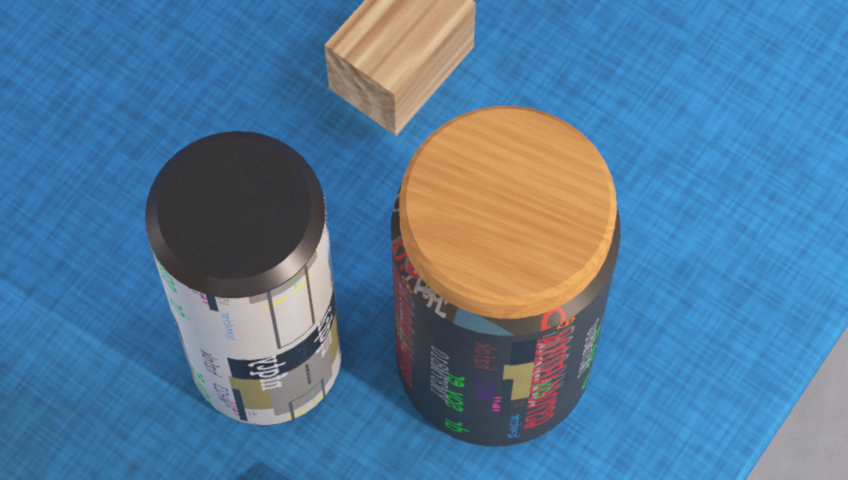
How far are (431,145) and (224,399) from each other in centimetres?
14.0

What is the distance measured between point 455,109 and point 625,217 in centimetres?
7.5

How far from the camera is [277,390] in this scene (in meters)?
0.686

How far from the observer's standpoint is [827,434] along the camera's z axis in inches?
66.72

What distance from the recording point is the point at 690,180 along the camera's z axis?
0.758 meters

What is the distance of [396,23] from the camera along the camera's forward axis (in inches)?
29.27

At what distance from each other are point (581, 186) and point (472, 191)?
0.104 ft

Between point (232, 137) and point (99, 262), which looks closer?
point (232, 137)

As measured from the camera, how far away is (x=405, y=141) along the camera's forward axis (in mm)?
764

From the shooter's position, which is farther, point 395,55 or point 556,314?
point 395,55

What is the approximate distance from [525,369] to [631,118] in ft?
0.524

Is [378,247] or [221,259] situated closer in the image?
[221,259]

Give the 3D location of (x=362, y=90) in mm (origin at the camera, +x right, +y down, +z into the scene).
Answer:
(-22, -54, 751)

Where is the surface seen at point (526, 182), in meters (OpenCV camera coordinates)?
(0.030, -0.017, 0.606)

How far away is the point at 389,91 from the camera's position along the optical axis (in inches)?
28.89

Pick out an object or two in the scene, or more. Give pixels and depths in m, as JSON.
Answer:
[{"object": "block", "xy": [398, 55], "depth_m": 0.739}, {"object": "can", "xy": [248, 274], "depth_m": 0.601}]

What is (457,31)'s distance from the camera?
0.750 m

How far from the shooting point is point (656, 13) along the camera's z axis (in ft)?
2.573
